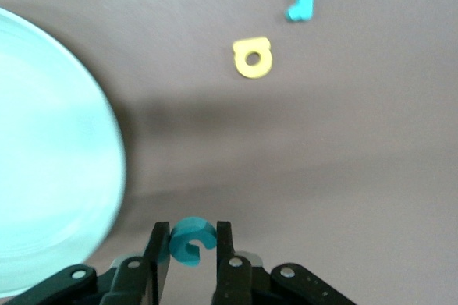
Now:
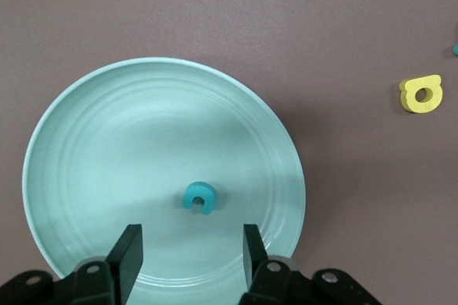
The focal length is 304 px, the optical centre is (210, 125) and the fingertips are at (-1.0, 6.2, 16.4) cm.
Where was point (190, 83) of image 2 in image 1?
out of view
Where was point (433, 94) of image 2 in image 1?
[262, 58]
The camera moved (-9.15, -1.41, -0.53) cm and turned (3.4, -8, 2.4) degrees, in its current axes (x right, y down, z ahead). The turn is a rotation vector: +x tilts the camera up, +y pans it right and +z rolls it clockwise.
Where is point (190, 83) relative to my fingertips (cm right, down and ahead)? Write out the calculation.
Match in image 1: out of view, so can't triangulate
Depth by eye ≈ 20.7 cm
Right of the camera = (x - centre x) × depth / focal length = (190 - 210) × 20.7 / 304 = -1.4 cm
Down from the camera = (y - centre y) × depth / focal length = (83 - 125) × 20.7 / 304 = -2.9 cm
From the fingertips = (right, down, depth) - fingertips = (-1.4, -2.9, 20.7) - (-1.0, 6.2, 16.4) = (-0.4, -9.1, 4.3) cm
Would the fingertips close on that exact spot? no
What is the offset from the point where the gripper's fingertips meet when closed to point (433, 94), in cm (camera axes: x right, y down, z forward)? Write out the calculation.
Match in image 1: (262, 58)
Lens distortion: small
With the camera's turn undone = (262, 58) rotated by (-3.4, 8, -2.4) degrees = (304, 72)
Disparity in x = 304 - 433 = -129 px
Pixels from centre = 304 - 210 = 94 px
Depth = (focal length × move right - pixels from centre × move ahead) / disparity = (304 × (-9.15) - 94 × (-0.53)) / (-129) = (-2781.6 - (-49.82)) / (-129) = -2731.78 / (-129) = 21.2 cm
Right of the camera ≈ 15.8 cm
Down from the camera ≈ -2.2 cm
From the fingertips = (right, down, depth) - fingertips = (15.8, -2.2, 21.2) - (-1.0, 6.2, 16.4) = (16.8, -8.4, 4.8) cm
Would the fingertips close on that exact spot? no
